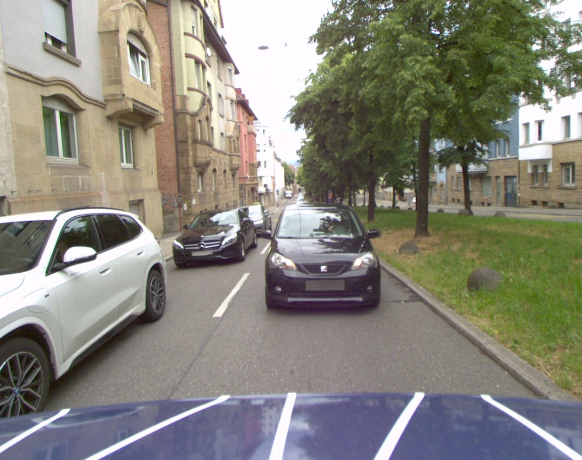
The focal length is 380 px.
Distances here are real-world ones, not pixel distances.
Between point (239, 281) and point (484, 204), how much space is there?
37.2 metres

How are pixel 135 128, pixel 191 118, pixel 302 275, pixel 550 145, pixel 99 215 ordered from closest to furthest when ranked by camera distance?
pixel 302 275 < pixel 99 215 < pixel 135 128 < pixel 191 118 < pixel 550 145

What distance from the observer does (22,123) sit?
9.01 m

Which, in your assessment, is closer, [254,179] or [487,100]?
[487,100]

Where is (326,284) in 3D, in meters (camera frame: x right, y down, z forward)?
(0.46, 0.71, 5.09)

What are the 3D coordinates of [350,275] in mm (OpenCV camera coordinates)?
(803, 604, 5226)

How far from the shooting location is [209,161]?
80.6ft

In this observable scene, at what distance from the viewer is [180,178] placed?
2223 cm

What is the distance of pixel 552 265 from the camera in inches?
250

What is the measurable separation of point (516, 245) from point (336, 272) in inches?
248

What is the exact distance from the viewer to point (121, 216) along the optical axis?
13.7 m

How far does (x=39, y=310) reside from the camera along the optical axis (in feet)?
10.0

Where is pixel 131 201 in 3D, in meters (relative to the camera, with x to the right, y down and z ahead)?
(-6.15, -1.14, 14.51)

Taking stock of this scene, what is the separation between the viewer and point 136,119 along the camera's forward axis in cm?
1513

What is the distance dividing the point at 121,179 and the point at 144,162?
228cm

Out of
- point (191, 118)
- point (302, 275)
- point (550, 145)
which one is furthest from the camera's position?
point (550, 145)

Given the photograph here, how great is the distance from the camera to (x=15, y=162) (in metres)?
8.75

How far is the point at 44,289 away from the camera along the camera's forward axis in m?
3.23

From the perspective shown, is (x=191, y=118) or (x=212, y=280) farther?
(x=191, y=118)

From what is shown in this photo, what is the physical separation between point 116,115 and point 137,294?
1015 cm

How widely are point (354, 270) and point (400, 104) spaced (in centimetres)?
411

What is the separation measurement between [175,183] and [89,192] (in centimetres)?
1078

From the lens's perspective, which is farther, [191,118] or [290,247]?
[191,118]
